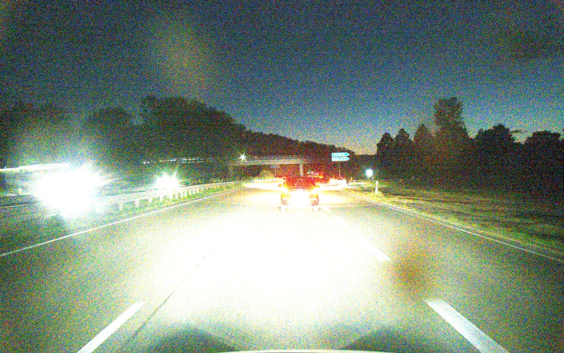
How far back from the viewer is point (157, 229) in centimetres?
1308

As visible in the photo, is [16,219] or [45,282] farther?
[16,219]

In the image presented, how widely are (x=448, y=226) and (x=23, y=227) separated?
12390 mm

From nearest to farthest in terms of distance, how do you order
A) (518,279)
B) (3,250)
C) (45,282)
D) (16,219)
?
(45,282) < (518,279) < (3,250) < (16,219)

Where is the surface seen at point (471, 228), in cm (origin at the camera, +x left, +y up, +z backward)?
(-556, -156, -1424)

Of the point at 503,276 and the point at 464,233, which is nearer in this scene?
the point at 503,276

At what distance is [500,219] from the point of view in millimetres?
17053

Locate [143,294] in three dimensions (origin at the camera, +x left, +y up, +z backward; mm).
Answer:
(1844, -1488, -6118)

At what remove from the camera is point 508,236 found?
12.0 metres

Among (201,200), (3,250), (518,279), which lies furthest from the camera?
(201,200)

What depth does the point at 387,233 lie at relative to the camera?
13.0m

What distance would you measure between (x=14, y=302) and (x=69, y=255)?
3.33 metres

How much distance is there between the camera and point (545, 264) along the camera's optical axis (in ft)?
27.7

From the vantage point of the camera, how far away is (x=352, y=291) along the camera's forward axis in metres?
6.44

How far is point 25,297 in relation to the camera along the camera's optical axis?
231 inches

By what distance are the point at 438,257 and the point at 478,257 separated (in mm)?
798

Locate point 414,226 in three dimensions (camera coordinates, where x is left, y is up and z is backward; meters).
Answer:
(-3.98, -1.57, -14.73)

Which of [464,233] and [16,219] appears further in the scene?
[464,233]

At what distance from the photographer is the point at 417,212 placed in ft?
66.6

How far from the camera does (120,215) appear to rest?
57.6ft

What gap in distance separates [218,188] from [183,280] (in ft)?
122

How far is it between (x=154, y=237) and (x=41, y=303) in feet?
19.6

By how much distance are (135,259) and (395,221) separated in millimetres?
10112
